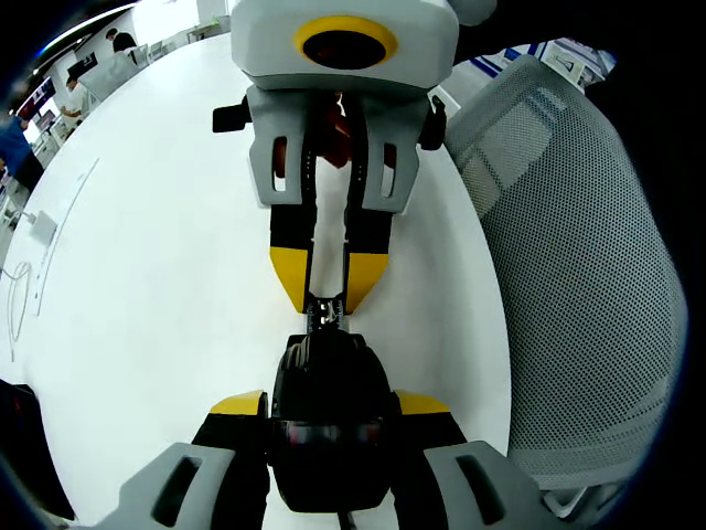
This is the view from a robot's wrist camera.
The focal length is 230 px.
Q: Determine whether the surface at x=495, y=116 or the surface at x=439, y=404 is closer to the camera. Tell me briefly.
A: The nearer one is the surface at x=439, y=404.
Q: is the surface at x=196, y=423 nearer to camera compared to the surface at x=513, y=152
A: yes
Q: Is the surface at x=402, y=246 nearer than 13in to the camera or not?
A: yes
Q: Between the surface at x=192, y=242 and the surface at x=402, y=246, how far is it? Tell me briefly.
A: 6.9in or so.
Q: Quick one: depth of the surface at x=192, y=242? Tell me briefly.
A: I'd say 6.7in.
